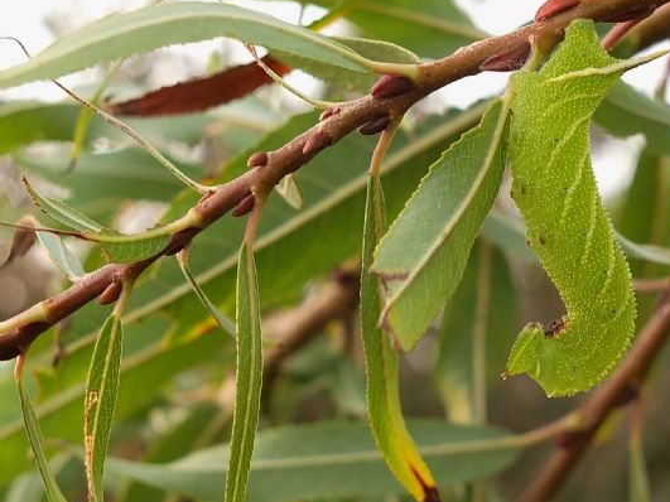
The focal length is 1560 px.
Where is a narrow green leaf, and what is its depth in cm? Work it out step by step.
Position in the image: (328, 461)
Edge pixels: (112, 472), (521, 445)
Span in pixels = sqrt((521 - 112)**2 + (472 - 445)**2) = 410 px
Real span ~ 9.2 cm
Distance = focal length * real span / span in pixels = 1560 * 9.2 / 410 = 35.0 cm
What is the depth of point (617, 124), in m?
0.315
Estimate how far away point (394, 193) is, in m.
0.327
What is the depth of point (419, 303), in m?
0.213
